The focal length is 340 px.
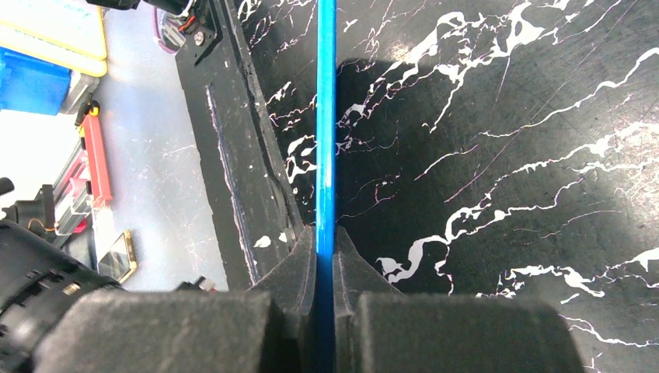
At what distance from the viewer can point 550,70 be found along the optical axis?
21.3 centimetres

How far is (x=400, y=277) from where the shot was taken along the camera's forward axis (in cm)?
27.6

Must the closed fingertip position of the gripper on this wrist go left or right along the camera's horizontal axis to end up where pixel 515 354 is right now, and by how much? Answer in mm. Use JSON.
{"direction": "right", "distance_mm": 25}

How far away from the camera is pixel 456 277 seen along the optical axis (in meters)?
0.25

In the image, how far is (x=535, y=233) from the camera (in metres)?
0.22

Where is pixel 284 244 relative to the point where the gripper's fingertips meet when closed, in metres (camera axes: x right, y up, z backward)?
(-0.042, -0.042, -0.218)

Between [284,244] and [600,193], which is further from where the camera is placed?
[284,244]

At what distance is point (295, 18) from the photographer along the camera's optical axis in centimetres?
35.9

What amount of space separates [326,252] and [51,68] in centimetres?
84.3

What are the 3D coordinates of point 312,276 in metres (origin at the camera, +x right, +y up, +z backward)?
(-0.005, -0.023, -0.090)

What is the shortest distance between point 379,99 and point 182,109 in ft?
1.13

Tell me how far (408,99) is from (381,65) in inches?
1.69

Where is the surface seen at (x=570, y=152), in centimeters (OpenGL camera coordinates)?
(14.8, 2.3, -20.6)

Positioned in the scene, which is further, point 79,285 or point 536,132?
point 536,132

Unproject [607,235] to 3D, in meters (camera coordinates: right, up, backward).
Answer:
(0.161, -0.027, -0.194)

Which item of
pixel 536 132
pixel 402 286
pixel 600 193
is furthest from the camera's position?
pixel 402 286

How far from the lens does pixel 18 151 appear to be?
98.7 centimetres

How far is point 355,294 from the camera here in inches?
3.02

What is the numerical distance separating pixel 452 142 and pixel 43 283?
0.26 m

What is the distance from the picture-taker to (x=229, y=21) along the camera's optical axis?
436mm

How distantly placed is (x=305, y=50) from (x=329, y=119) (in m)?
0.27

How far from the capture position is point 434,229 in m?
0.26

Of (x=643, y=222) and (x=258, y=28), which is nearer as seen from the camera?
(x=643, y=222)

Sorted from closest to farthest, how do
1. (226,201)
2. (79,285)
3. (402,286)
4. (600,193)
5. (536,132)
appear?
(79,285) < (600,193) < (536,132) < (402,286) < (226,201)

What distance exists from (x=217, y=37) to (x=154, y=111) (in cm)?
20.3

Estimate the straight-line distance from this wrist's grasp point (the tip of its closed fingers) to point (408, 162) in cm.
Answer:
14.9

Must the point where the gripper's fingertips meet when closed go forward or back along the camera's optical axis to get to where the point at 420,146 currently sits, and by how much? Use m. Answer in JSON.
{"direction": "forward", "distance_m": 0.118}
